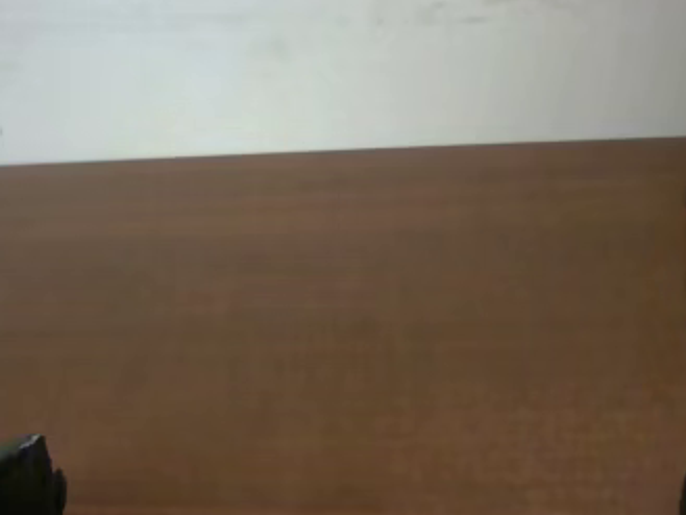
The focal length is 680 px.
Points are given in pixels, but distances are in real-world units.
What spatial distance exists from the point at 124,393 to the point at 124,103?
334 millimetres

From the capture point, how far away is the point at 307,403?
349 mm

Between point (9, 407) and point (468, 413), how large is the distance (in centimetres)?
23.8

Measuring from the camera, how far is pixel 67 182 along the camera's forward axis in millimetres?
602

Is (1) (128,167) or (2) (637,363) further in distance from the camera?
(1) (128,167)

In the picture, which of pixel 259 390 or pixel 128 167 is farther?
pixel 128 167

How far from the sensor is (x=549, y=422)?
32.6 cm

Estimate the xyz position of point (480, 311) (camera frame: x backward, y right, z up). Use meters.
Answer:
(-0.403, 0.082, -0.032)

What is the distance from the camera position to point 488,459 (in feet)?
1.02

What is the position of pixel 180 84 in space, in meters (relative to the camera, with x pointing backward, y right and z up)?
(-0.600, -0.144, 0.154)

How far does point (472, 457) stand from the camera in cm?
31.1

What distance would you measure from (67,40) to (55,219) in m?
0.16

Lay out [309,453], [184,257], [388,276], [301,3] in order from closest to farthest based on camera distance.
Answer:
[309,453]
[388,276]
[184,257]
[301,3]

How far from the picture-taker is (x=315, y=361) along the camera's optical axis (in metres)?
0.38

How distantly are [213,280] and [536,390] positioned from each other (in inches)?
8.67

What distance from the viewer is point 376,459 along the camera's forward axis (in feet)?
1.03

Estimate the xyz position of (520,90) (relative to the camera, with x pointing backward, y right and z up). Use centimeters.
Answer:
(-58.8, 15.7, 14.8)

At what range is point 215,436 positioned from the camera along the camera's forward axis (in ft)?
1.10

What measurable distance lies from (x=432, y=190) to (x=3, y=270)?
32.2 cm

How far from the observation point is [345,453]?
319mm

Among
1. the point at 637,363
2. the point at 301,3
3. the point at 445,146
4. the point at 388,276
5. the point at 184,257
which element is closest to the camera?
the point at 637,363

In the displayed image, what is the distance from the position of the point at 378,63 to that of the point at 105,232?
266 millimetres

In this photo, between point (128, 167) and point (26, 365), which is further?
point (128, 167)
